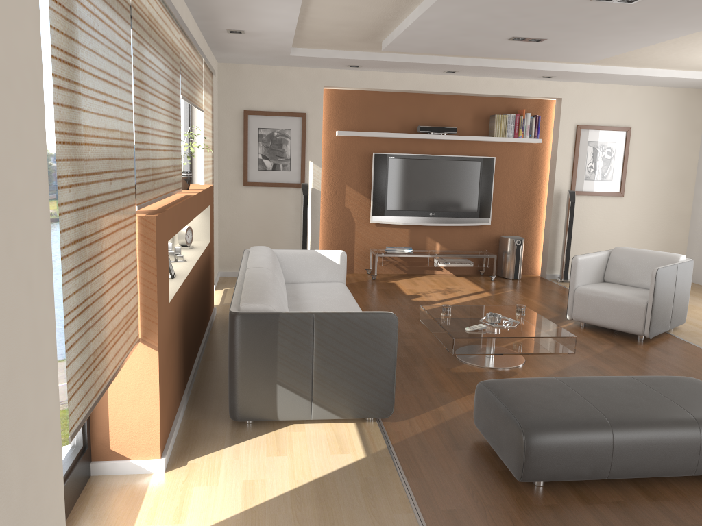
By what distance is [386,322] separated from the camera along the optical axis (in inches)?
130

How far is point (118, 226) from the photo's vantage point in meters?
2.32

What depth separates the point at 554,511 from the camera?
264 centimetres

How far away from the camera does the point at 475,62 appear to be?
6.60m

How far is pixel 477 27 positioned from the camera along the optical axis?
185 inches

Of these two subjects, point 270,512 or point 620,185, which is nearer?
point 270,512

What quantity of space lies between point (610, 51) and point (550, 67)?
124 centimetres

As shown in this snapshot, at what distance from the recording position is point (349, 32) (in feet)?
17.9

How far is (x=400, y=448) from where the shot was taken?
3162 mm

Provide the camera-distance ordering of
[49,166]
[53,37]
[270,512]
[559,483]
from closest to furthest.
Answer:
[53,37] → [49,166] → [270,512] → [559,483]

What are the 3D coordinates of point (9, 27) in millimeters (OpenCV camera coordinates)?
(-773, -532, 1374)

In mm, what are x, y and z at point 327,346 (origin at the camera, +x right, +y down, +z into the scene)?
(-128, 453, 3282)

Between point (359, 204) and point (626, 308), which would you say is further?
point (359, 204)

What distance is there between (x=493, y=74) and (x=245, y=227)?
3.48 m

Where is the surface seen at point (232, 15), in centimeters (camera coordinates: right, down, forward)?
(-90, -187, 459)

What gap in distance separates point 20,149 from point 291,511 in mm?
1815

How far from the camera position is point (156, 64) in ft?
10.1

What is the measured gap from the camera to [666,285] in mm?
5232

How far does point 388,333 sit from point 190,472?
1220 millimetres

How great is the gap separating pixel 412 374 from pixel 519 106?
4.86 metres

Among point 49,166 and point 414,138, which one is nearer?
point 49,166

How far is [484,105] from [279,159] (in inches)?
107

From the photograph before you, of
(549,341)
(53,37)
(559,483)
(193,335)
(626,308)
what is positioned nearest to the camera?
(53,37)
